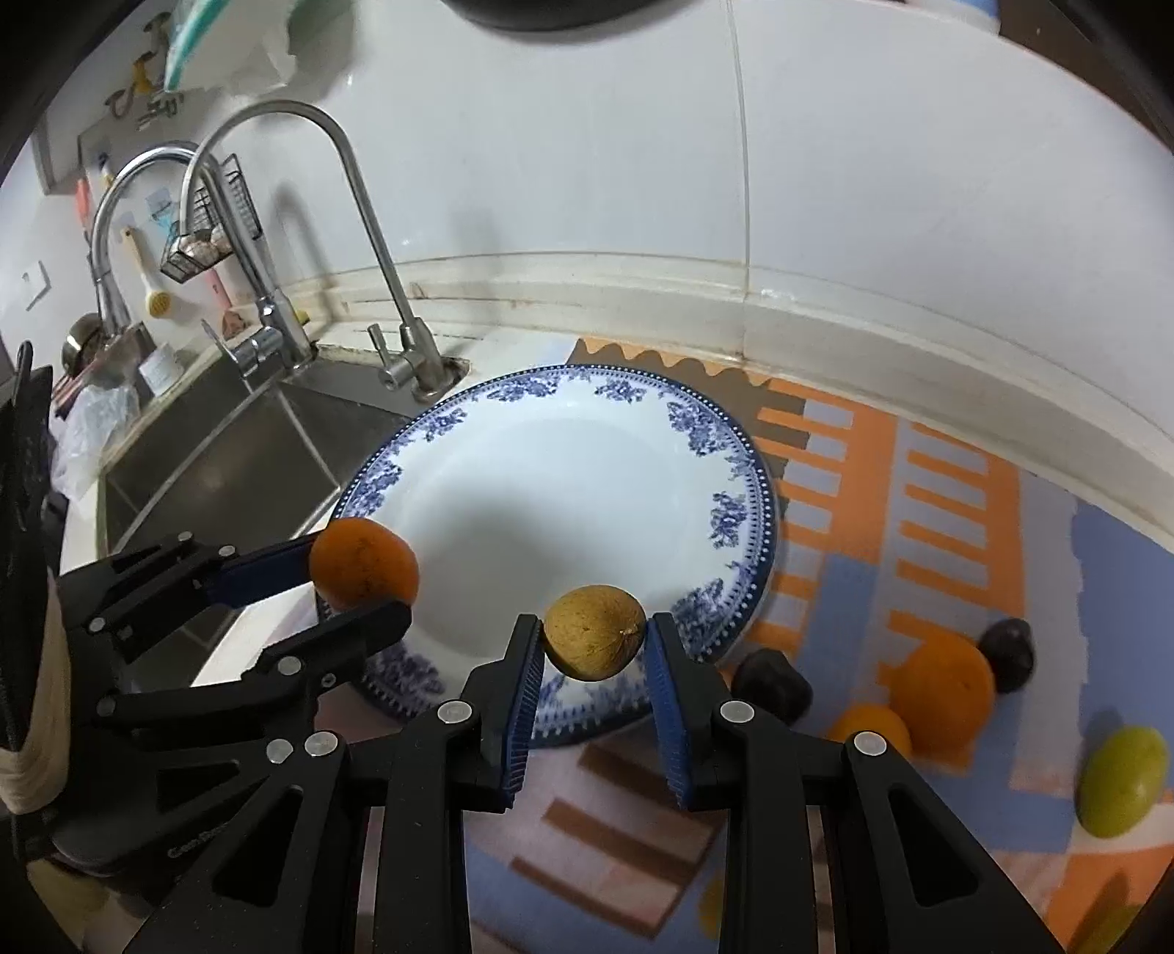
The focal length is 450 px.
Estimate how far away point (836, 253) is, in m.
0.202
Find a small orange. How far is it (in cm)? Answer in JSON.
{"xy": [360, 561], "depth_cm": 14.0}
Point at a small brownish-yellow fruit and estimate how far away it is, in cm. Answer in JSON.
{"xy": [593, 627], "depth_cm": 10.8}
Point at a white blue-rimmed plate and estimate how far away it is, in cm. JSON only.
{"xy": [536, 485], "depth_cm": 22.2}
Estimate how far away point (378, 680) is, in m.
0.151
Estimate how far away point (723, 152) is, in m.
0.189
